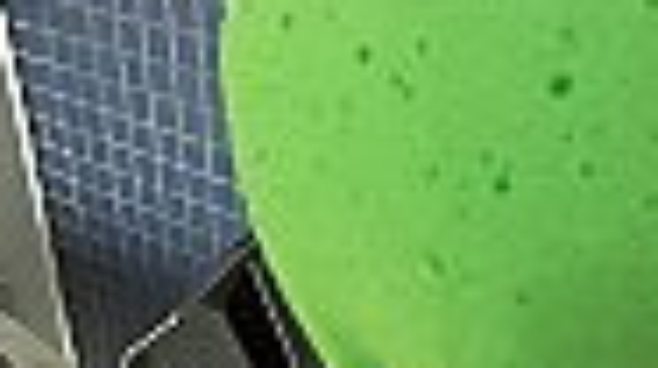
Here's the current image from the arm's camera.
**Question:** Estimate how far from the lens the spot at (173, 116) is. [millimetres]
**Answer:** 935 millimetres.

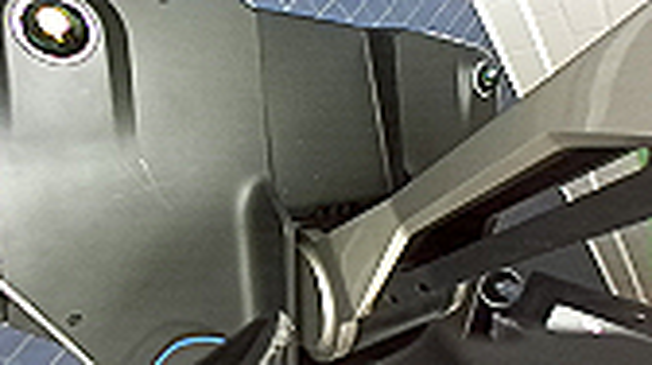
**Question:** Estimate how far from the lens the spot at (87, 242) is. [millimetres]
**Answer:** 281 millimetres.

